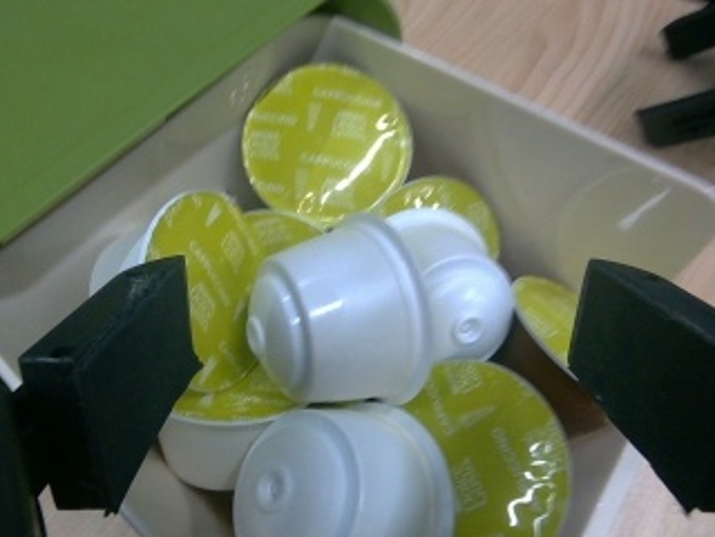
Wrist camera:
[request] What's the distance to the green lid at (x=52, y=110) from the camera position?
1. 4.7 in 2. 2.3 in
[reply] 1.
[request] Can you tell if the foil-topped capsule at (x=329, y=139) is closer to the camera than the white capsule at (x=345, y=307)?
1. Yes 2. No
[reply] 2.
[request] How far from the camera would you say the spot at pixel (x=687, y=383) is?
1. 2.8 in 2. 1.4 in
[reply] 1.
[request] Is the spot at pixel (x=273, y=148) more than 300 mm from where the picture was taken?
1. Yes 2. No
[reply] 2.
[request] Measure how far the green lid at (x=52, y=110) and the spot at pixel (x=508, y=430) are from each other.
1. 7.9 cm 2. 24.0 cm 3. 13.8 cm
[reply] 3.
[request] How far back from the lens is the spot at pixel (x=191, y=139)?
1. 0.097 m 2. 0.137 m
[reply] 2.
